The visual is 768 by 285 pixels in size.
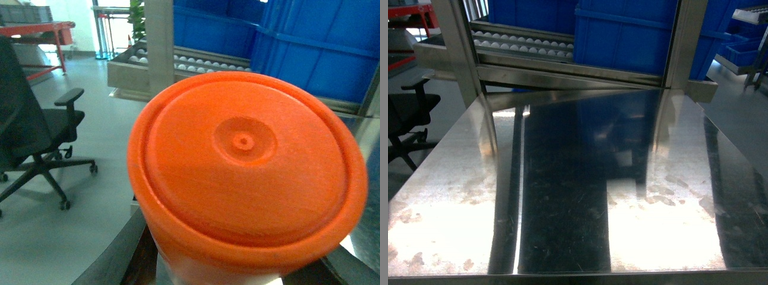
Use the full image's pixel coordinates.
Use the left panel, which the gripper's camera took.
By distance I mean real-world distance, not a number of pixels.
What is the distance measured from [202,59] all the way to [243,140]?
1069 mm

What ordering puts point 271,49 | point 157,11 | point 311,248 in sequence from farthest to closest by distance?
1. point 271,49
2. point 157,11
3. point 311,248

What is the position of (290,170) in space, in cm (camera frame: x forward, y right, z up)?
(6.1, 2.5, -0.6)

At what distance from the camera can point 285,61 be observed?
2.329 feet

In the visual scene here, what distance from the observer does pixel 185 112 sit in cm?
6.4

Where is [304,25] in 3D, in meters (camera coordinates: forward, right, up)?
(0.662, 0.308, 0.340)

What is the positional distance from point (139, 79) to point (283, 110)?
672 millimetres

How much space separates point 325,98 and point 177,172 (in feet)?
2.614

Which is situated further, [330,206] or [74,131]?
[74,131]

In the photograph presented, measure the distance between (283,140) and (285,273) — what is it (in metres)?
0.034

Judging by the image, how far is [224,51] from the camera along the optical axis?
3.735 feet

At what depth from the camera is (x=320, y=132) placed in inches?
2.46

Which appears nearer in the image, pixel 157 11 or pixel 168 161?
pixel 168 161

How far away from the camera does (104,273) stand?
0.061 m

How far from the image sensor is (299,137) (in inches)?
2.45

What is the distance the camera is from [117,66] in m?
0.666

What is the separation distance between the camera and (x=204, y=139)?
0.063 meters
